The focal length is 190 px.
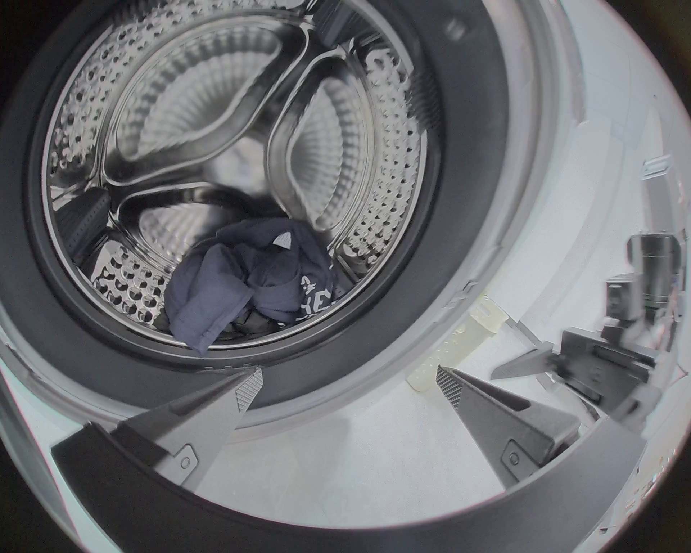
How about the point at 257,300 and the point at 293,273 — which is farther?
the point at 293,273

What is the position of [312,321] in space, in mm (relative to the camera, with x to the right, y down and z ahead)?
(-37, 54, 210)

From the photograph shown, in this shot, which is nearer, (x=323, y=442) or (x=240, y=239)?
(x=240, y=239)

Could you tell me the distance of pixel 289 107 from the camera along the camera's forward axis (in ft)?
0.696

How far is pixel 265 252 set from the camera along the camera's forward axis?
9.80 inches

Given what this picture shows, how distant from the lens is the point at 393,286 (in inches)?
7.11

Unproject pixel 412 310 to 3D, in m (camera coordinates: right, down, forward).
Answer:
(0.060, 0.032, 0.159)

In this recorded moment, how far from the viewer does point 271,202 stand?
0.290 m

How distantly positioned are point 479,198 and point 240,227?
277 millimetres

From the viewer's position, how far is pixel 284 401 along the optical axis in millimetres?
146

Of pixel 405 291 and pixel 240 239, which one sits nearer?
pixel 405 291

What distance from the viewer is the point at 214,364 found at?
0.147 metres

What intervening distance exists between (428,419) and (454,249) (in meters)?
0.658

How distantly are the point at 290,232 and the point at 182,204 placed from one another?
0.189 metres

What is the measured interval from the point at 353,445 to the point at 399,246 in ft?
1.649

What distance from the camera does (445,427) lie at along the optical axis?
0.482 metres

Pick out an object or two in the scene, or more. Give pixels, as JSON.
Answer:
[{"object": "clothes", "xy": [245, 282]}]

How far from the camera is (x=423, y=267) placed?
15.4cm
